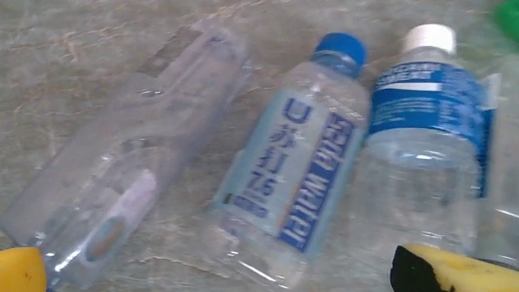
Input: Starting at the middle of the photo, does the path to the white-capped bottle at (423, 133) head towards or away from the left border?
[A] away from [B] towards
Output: A
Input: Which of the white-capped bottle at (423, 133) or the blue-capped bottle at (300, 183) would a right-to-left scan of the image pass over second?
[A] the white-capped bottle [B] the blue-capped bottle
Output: B
